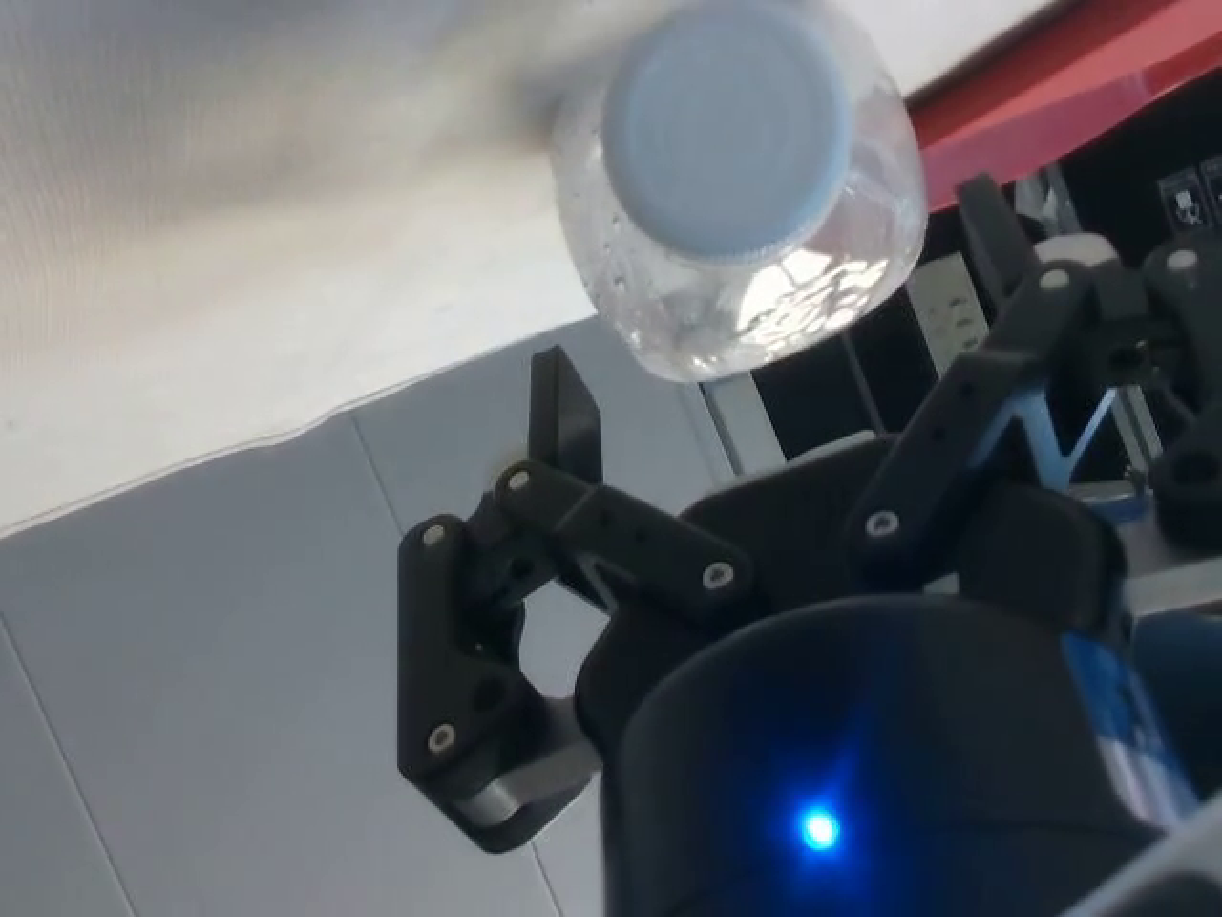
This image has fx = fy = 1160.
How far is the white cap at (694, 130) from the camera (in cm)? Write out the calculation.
Actual size ≈ 3.1 cm
Edge pixels: (604, 130), (850, 130)
Size in the image = 850 - 604 = 246 px
Depth = focal length * actual size / size in the image = 1160 * 3.1 / 246 = 14.6 cm
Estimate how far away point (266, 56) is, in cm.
14.8
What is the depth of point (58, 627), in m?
1.063
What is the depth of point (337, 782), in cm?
116.1
